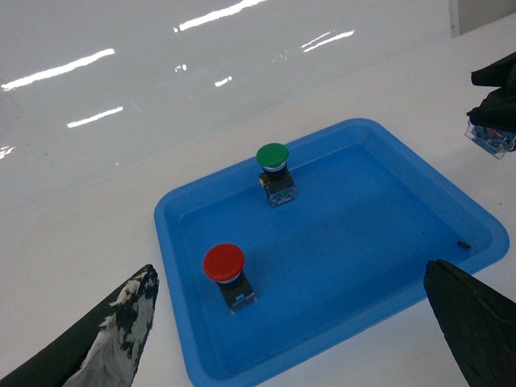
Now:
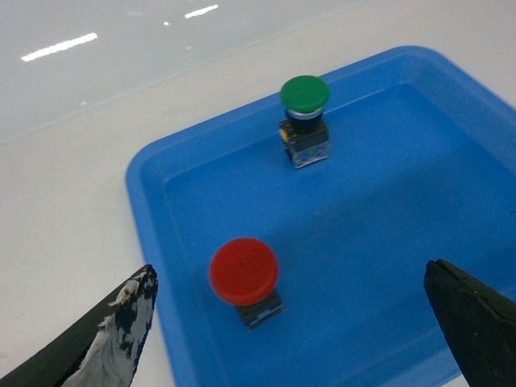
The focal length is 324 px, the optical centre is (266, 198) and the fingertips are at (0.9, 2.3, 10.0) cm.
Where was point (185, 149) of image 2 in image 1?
[196, 194]
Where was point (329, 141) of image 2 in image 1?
[294, 186]
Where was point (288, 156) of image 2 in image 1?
[267, 197]
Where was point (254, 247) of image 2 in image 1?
[231, 248]
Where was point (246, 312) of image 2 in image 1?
[227, 294]
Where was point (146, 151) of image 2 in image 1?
[168, 196]
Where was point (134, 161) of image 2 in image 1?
[159, 203]
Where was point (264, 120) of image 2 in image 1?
[252, 173]
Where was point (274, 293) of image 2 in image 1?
[246, 282]
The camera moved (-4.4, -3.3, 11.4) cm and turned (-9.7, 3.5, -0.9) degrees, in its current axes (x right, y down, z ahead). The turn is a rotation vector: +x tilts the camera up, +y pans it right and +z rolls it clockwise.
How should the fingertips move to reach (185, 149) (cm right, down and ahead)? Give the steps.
Match in image 1: (196, 194)
Lens distortion: small
Corrected for the turn = (196, 194) rotated by (9.7, -3.5, 0.9) degrees = (174, 137)
Parallax in y = 137 - 149 = -12 px
Pixels from centre = 137 - 198 = -61 px
Depth = (focal length · move down - pixels from centre · move ahead) / parallax = (324 · (-3.3) - (-61) · 11.4) / (-12) = (-1069.2 - (-695.4)) / (-12) = -373.8 / (-12) = 31.2 cm
Right of the camera = (x - centre x) · depth / focal length = (185 - 266) · 31.2 / 324 = -7.8 cm
Down from the camera = (y - centre y) · depth / focal length = (149 - 198) · 31.2 / 324 = -4.7 cm
From the fingertips = (right, down, depth) - fingertips = (-7.8, -4.7, 31.2) - (0.9, 2.3, 10.0) = (-8.7, -7.0, 21.2) cm
Between the fingers? no
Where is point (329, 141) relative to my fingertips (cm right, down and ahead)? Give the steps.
Match in image 1: (294, 186)
Lens distortion: small
Corrected for the turn = (294, 186) rotated by (9.7, -3.5, 0.9) degrees = (275, 131)
Parallax in x = 275 - 329 = -54 px
Pixels from centre = 275 - 266 = 9 px
Depth = (focal length · move right - pixels from centre · move ahead) / parallax = (324 · (-4.4) - 9 · 11.4) / (-54) = (-1425.6 - 102.6) / (-54) = -1528.2 / (-54) = 28.3 cm
Right of the camera = (x - centre x) · depth / focal length = (329 - 266) · 28.3 / 324 = 5.5 cm
Down from the camera = (y - centre y) · depth / focal length = (141 - 198) · 28.3 / 324 = -5.0 cm
From the fingertips = (right, down, depth) - fingertips = (5.5, -5.0, 28.3) - (0.9, 2.3, 10.0) = (4.6, -7.3, 18.3) cm
Between the fingers? no
